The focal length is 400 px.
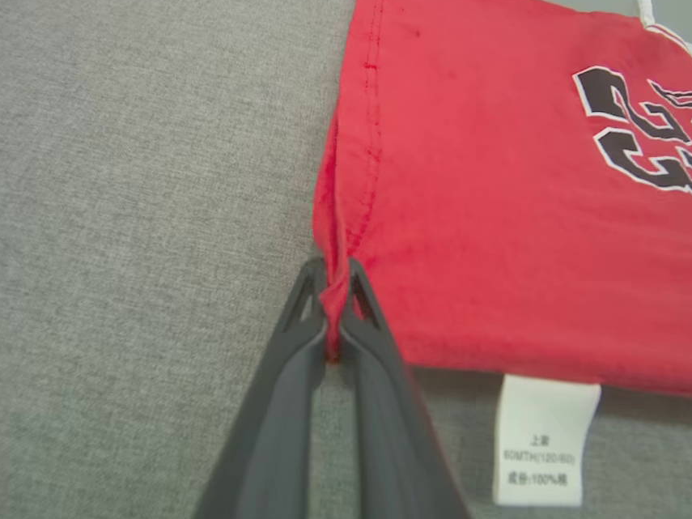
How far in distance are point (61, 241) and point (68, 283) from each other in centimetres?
1.6

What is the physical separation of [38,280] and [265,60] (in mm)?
140

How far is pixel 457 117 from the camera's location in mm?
198

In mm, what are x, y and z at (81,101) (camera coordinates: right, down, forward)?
(-107, -64, 149)

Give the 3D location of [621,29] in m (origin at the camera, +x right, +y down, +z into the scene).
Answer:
(0.209, -0.174, 0.295)

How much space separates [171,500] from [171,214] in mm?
87

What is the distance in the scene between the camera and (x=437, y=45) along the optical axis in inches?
9.18

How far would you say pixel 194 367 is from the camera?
114mm

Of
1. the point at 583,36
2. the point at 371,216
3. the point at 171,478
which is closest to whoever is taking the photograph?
the point at 171,478

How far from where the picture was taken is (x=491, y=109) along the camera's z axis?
0.688 feet

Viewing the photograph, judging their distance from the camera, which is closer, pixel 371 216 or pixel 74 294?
pixel 74 294

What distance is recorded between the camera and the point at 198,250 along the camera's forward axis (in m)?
0.130

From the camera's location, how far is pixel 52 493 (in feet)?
0.305

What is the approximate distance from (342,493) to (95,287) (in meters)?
0.095

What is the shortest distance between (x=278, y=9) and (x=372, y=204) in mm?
151

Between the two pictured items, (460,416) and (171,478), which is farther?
(460,416)

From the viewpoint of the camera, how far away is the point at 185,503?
0.325ft

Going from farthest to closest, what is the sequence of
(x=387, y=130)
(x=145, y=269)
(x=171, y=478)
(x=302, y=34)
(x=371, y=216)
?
(x=302, y=34) → (x=387, y=130) → (x=371, y=216) → (x=145, y=269) → (x=171, y=478)

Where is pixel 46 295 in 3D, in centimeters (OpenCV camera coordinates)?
(-9.0, 1.1, 11.2)

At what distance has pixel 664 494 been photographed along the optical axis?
12.8cm

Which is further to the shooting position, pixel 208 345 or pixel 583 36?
pixel 583 36

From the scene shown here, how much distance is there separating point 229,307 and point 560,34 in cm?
30.1

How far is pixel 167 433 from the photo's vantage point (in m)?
0.105
